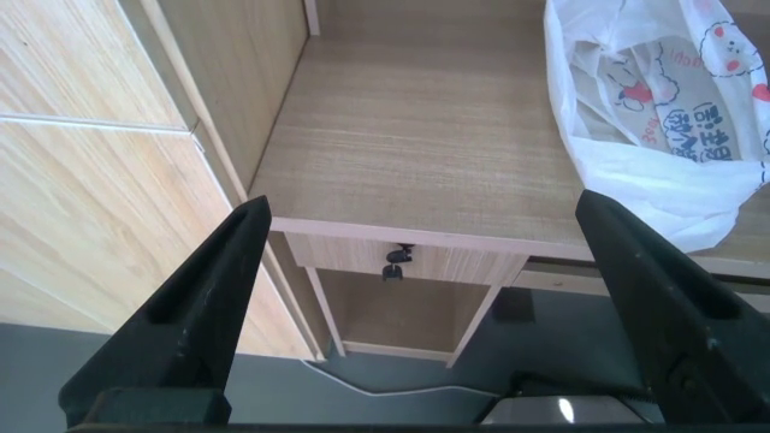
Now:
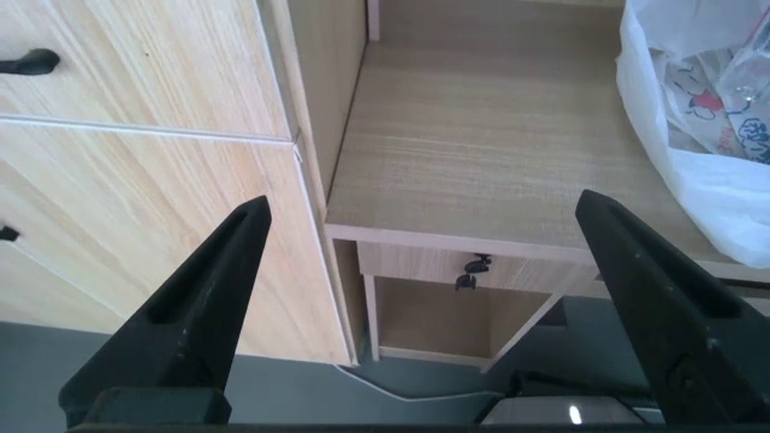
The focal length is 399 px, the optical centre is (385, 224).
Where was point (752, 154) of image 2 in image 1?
[673, 144]
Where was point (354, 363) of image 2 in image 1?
[319, 359]
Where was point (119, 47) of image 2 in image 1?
out of view
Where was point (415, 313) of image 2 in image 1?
[379, 308]
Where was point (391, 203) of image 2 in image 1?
[311, 194]
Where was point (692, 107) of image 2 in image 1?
[621, 99]
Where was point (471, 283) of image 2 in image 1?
[396, 273]
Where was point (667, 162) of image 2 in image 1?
[571, 150]
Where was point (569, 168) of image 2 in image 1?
[492, 159]
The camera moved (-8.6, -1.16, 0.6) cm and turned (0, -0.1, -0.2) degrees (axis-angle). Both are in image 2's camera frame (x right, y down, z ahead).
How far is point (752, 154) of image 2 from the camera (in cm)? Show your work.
Match in image 1: (673, 144)
Lens distortion: small
Corrected for the turn = (673, 144) rotated by (0, 0.1, 0.2) degrees = (674, 145)
Disparity in x = 674 − 752 = -78 px
Pixels from centre = 674 − 385 = 289 px
Depth = (focal length × move right − pixels from centre × move ahead) ÷ disparity = (399 × (-8.6) − 289 × 0.6) ÷ (-78) = (-3431.4 − 173.4) ÷ (-78) = -3604.8 ÷ (-78) = 46.2 cm
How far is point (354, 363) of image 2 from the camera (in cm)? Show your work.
Match in image 1: (319, 359)
Lens distortion: small
Corrected for the turn = (319, 359) rotated by (0, 0.1, 0.2) degrees = (319, 359)
Disparity in x = 319 − 354 = -35 px
Pixels from centre = 319 − 385 = -66 px
Depth = (focal length × move right − pixels from centre × move ahead) ÷ disparity = (399 × (-8.6) − (-66) × 0.6) ÷ (-35) = (-3431.4 − (-39.6)) ÷ (-35) = -3391.8 ÷ (-35) = 96.9 cm
